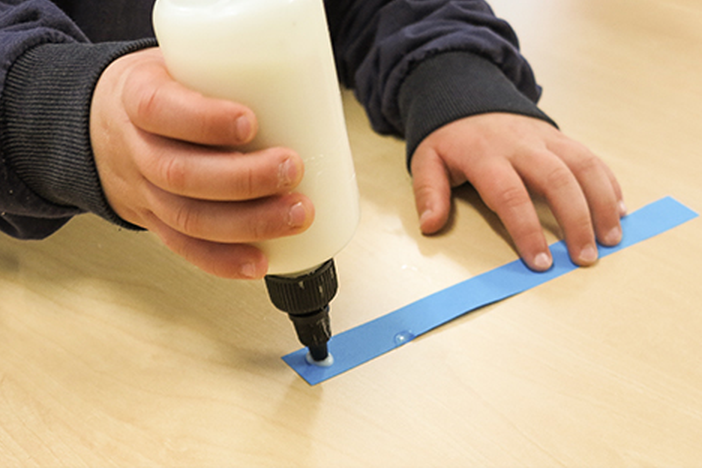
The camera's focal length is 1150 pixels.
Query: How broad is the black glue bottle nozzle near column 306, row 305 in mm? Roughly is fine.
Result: 19 mm.
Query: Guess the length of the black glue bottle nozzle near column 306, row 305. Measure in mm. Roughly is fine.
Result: 30 mm.
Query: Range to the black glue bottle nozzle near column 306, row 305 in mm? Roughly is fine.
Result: 382 mm.
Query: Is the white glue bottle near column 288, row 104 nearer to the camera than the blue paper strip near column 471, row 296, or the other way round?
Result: The white glue bottle.
